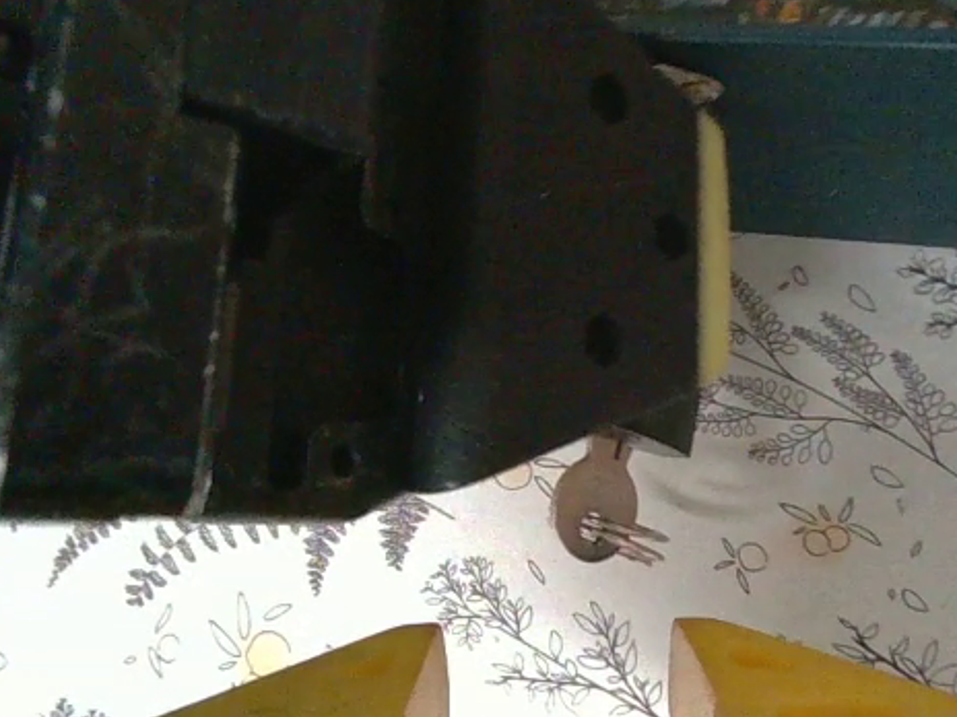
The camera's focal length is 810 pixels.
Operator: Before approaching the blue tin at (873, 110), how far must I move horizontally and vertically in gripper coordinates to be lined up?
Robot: Right: 1.8 inches / up: 2.2 inches.
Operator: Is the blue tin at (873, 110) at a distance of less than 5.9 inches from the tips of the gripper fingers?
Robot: Yes.
